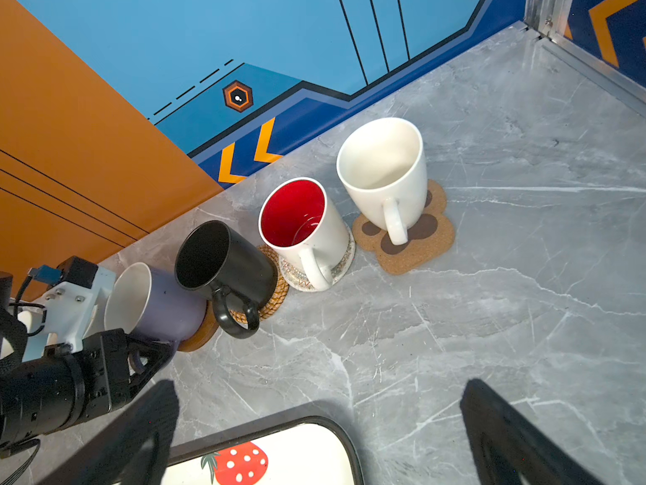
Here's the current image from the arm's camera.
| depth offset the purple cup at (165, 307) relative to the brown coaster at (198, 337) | -0.056 m |
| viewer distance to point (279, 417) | 0.311 m |
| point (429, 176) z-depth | 0.355 m |
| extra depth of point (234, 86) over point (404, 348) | 0.131 m |
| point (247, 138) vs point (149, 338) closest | point (149, 338) |
